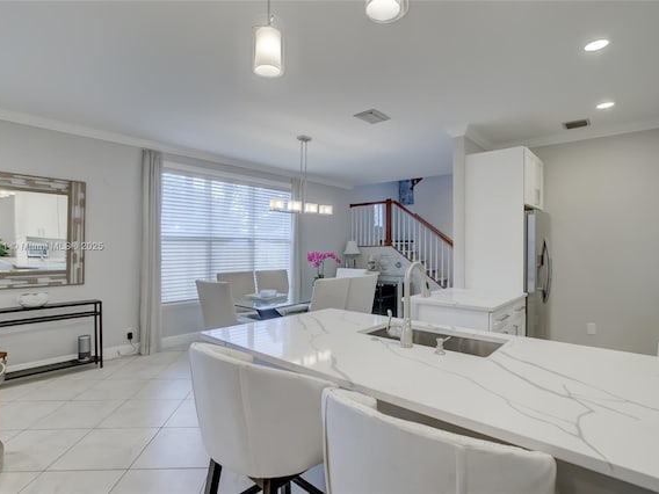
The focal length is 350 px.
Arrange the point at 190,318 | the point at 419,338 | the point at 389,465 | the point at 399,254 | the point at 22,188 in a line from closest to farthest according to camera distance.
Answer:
the point at 389,465, the point at 419,338, the point at 22,188, the point at 190,318, the point at 399,254

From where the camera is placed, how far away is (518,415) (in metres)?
0.93

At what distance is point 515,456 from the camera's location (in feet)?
2.15

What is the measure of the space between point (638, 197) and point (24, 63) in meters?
5.46

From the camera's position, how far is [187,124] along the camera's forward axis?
3608 millimetres

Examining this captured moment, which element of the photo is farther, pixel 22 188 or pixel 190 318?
pixel 190 318

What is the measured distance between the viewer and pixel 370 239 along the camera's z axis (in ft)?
22.8

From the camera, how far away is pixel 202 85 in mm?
2718

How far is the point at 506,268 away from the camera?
3.47 meters

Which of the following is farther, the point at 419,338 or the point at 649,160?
the point at 649,160

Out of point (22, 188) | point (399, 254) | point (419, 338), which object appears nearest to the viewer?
point (419, 338)

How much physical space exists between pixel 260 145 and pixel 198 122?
94 cm

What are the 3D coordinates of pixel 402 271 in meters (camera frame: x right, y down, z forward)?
(1.27, 0.44, 6.19)

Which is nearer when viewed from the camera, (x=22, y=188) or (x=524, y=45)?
(x=524, y=45)

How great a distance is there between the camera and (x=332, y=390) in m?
0.89

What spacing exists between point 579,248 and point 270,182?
425 cm

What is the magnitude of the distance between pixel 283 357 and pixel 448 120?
2.97 metres

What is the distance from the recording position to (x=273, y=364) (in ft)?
5.31

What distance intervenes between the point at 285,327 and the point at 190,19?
5.90 ft

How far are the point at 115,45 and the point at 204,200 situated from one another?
283cm

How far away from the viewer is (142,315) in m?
4.16

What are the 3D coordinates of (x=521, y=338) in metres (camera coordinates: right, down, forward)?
(0.95, 0.45, 1.75)

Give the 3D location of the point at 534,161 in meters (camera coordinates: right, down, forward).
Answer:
(2.11, -0.88, 3.64)
